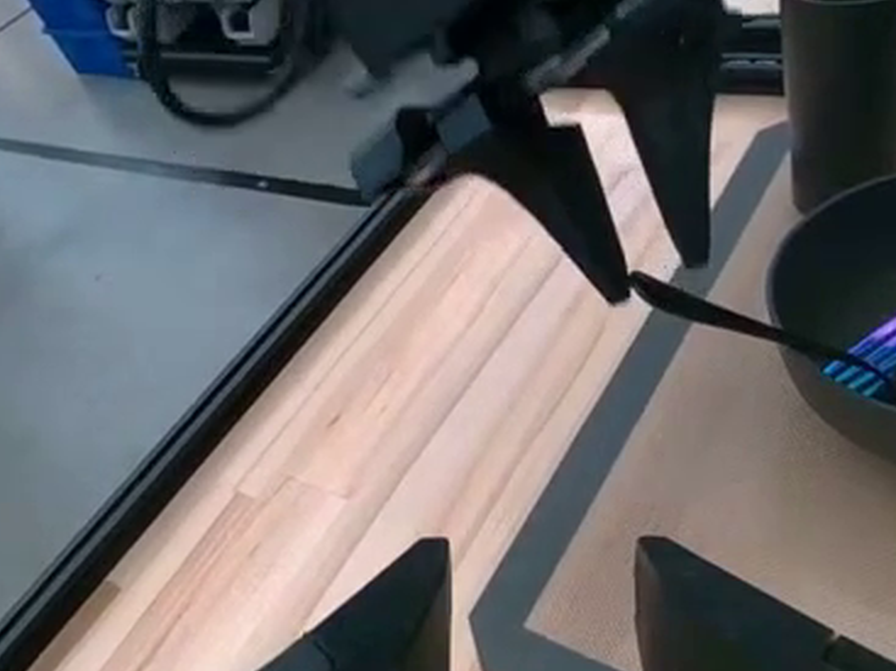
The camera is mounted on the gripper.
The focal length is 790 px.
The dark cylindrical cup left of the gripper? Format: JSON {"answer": false}
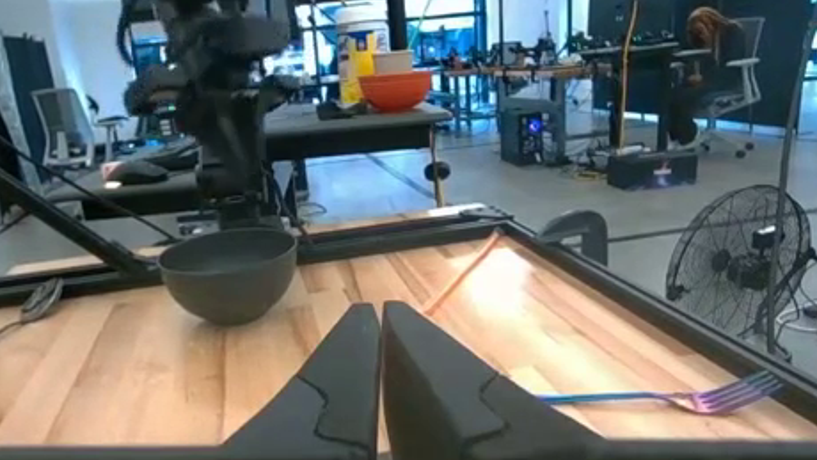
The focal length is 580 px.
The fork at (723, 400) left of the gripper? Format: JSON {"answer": false}
